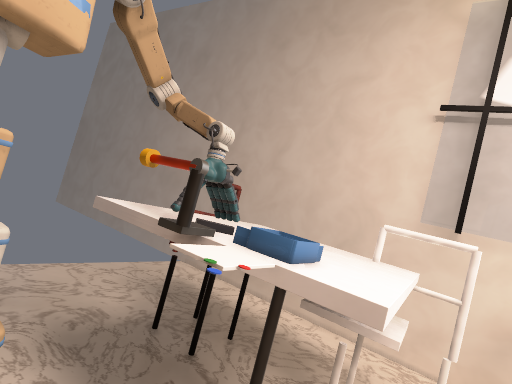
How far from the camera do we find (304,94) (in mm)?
3139

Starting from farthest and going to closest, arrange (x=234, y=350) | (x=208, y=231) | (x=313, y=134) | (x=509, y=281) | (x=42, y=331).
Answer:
(x=313, y=134) → (x=509, y=281) → (x=234, y=350) → (x=42, y=331) → (x=208, y=231)

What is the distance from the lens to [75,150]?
17.969ft

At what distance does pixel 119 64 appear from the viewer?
5.23m

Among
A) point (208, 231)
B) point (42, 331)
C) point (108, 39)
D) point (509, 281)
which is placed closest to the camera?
point (208, 231)

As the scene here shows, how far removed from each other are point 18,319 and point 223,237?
1395 millimetres

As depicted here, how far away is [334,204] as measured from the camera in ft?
9.02

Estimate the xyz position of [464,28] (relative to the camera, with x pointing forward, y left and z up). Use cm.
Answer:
(245.5, -175.0, 137.2)

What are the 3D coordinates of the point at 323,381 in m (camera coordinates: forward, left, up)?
(1.709, -0.394, -1.108)

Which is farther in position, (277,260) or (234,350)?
(234,350)

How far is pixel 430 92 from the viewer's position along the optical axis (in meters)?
2.50

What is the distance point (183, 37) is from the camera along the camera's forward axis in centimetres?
441.4

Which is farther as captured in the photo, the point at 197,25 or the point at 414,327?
the point at 197,25

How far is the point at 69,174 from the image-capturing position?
5.43 m

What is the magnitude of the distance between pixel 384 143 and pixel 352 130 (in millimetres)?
326

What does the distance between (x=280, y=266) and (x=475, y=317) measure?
2.19m

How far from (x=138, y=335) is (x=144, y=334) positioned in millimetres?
37

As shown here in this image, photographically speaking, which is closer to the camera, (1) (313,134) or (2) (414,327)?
(2) (414,327)

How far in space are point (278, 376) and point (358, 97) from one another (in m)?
2.44

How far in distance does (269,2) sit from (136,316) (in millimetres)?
3740

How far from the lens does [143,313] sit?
195.0 cm

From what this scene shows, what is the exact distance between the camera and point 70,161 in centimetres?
549.8

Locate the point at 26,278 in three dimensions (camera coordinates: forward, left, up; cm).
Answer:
(199.7, 156.7, -59.1)
